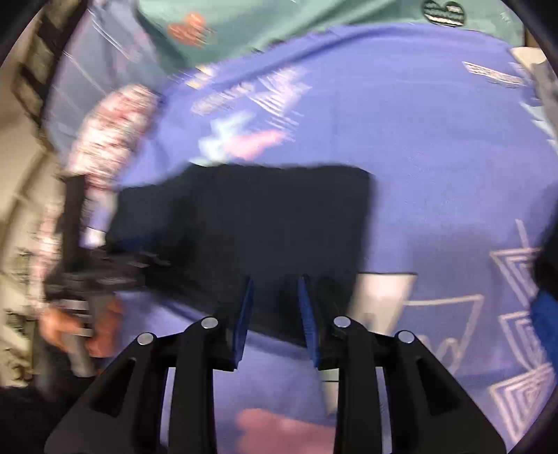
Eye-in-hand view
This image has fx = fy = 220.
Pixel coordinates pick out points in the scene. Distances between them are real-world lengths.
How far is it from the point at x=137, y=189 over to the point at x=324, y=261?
Just about 14.6 inches.
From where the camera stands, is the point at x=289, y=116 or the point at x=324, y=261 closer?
The point at x=324, y=261 sits closer.
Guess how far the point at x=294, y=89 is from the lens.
It's 12.6 inches away.
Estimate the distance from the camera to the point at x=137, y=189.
13.6 inches from the camera.
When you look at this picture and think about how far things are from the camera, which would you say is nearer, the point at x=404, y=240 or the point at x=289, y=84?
It's the point at x=404, y=240.
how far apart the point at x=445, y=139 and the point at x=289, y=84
approx 11.2 inches
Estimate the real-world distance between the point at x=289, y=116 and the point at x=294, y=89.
approx 3.1 inches
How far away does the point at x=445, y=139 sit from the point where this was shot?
Its depth is about 6.6 inches.
